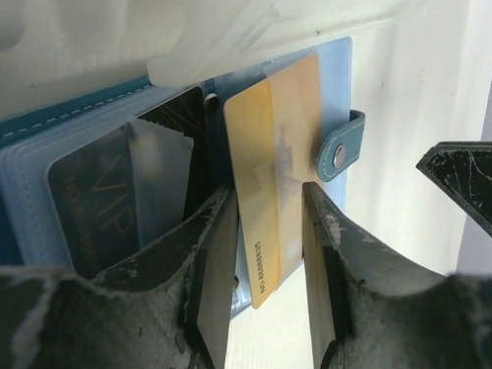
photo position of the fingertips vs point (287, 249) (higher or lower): higher
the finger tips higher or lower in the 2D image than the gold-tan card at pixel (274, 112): lower
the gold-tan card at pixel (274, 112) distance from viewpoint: 14 centimeters
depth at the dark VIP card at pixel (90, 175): 10 centimeters
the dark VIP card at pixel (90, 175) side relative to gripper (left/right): left
